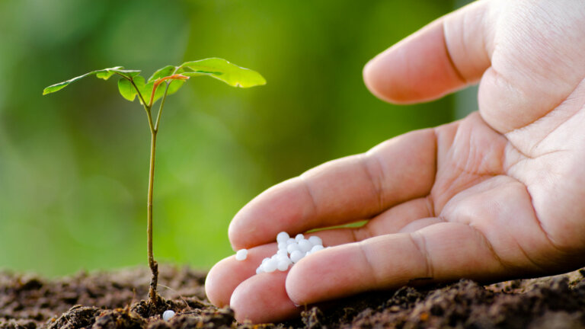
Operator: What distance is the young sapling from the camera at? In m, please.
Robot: 0.209 metres
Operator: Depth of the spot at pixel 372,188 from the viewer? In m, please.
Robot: 0.255 metres
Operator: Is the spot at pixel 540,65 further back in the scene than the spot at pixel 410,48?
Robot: No
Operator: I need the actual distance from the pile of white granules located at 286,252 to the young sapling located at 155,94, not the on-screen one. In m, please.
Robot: 0.069 metres
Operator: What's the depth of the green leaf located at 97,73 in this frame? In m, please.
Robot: 0.196 metres
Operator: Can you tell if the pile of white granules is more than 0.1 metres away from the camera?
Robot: Yes
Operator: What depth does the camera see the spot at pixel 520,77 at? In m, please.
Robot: 0.233 metres
